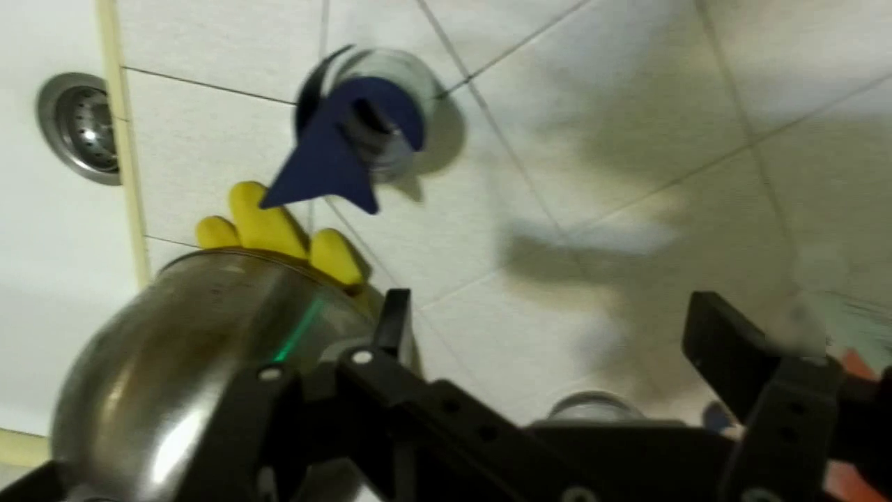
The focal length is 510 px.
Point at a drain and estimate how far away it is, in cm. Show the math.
Pixel: (79, 129)
Edge pixels: (67, 72), (83, 177)
Apparent size = √((83 - 67)² + (177 - 72)²) = 106 px
True size ≈ 9.6 cm
Depth = focal length × true size / apparent size = 510 × 9.6 / 106 = 46.2 cm
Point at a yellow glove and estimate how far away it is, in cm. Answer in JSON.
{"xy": [262, 222], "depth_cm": 30.8}
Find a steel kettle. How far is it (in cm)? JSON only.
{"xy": [210, 369], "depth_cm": 23.8}
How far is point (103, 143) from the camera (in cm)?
47.0
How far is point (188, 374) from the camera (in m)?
0.235
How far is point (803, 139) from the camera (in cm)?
26.6
